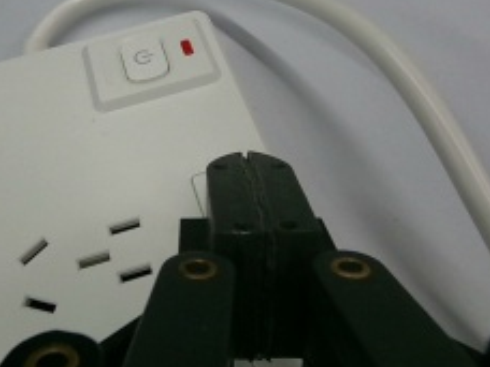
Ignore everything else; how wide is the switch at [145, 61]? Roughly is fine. 13 mm
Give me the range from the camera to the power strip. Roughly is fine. 134 mm
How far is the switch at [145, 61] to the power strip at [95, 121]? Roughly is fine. 24 mm
